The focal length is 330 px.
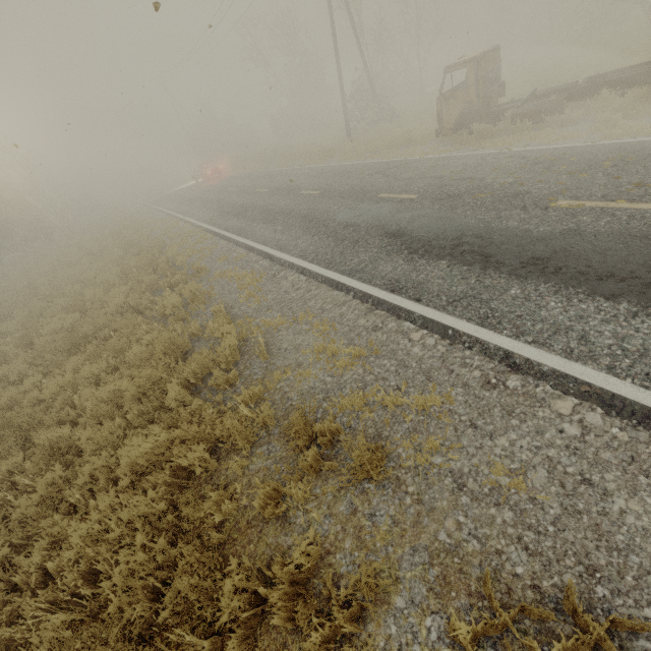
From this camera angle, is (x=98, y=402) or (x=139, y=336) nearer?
(x=98, y=402)

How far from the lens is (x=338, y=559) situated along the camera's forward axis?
2.95m

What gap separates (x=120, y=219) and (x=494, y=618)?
3043cm

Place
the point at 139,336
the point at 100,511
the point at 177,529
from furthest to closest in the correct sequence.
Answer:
the point at 139,336, the point at 100,511, the point at 177,529

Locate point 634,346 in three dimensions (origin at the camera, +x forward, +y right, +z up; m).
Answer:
(3.42, 3.25, -0.22)

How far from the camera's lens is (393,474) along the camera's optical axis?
133 inches

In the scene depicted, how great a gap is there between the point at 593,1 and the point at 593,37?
2.83 meters

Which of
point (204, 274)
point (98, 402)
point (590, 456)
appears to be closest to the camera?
point (590, 456)

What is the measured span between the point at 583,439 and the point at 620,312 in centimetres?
174

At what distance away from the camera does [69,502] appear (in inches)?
185

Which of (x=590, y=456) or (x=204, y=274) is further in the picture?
(x=204, y=274)

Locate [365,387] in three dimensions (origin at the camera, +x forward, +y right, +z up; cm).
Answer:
(445, 55, -84)

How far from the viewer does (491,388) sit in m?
3.80

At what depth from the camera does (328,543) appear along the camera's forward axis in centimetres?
308

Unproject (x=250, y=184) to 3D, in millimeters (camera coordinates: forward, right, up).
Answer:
(19828, -4554, 8582)

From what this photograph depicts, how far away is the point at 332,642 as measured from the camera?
252cm

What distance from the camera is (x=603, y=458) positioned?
2.89 m

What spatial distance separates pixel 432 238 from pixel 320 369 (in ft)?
12.3

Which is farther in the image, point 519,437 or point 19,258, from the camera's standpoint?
point 19,258

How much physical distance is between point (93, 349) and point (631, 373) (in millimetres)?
9708

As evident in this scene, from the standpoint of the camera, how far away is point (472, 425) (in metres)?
3.52

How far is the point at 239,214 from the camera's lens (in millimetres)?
14547
